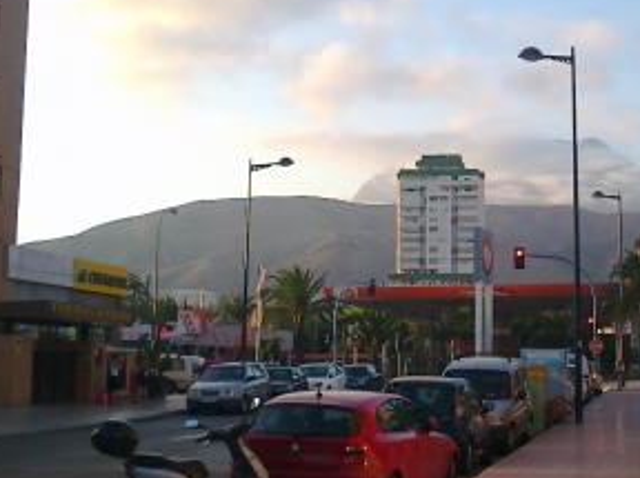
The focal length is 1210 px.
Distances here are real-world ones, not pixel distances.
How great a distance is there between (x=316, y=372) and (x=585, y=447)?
2677 cm

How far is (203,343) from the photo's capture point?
74.3 m

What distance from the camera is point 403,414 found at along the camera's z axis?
14.0 meters

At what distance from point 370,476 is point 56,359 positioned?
109 ft

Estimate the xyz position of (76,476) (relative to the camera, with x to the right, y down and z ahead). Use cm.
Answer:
(-351, 346, 1840)

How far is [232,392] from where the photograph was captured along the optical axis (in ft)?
125

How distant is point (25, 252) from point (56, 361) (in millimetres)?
6699

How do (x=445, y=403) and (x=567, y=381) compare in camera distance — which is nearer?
(x=445, y=403)

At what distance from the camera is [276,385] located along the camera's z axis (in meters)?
45.0

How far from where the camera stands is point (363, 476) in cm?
1246

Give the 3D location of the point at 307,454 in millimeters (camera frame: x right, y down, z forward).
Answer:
(-109, 2206, 12620)

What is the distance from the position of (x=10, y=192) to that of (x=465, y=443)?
3299 centimetres

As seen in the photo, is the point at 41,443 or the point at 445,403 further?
the point at 41,443

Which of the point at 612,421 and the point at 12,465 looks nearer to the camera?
the point at 12,465

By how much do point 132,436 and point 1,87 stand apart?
37.6 m

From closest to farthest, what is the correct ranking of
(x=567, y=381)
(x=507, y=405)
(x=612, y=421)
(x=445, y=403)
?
1. (x=445, y=403)
2. (x=507, y=405)
3. (x=612, y=421)
4. (x=567, y=381)

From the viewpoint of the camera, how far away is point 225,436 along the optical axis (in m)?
11.7

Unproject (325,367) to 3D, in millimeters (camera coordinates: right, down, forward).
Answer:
(270, 5057, 48194)

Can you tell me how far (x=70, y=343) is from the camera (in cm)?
4477

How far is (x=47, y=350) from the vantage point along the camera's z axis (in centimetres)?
4351

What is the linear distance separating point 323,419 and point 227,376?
26.8 meters

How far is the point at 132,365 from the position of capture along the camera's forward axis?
50600 millimetres

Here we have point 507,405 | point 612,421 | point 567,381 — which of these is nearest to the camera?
point 507,405
